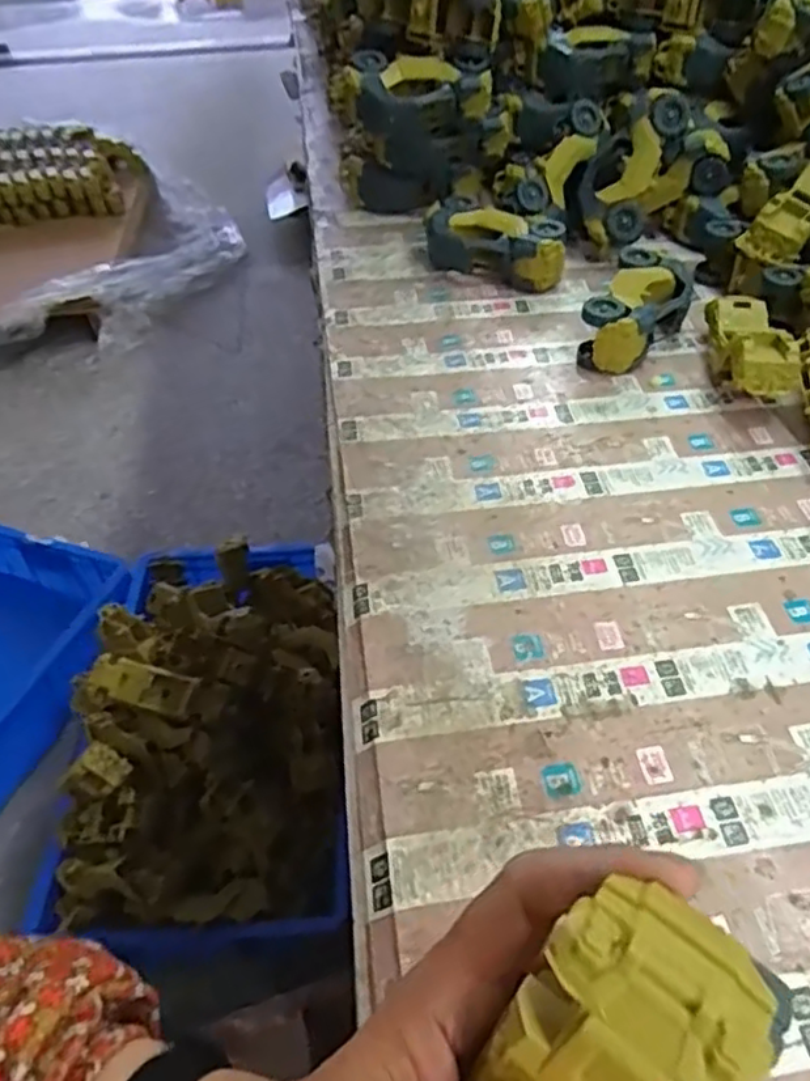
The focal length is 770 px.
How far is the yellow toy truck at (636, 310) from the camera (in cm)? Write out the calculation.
Edges: (673, 257), (590, 371)
Physical span ≈ 13.6 cm
Span in the image = sqrt((673 - 590)^2 + (371 - 257)^2) = 141 px
Distance from the camera = focal length * physical span / span in the image = 770 * 13.6 / 141 = 74.3 cm
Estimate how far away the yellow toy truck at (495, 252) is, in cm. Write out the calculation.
Edges: (425, 230), (565, 260)
Physical span ≈ 15.7 cm
Span in the image = sqrt((565 - 425)^2 + (260 - 230)^2) = 143 px
Distance from the camera = focal length * physical span / span in the image = 770 * 15.7 / 143 = 84.5 cm
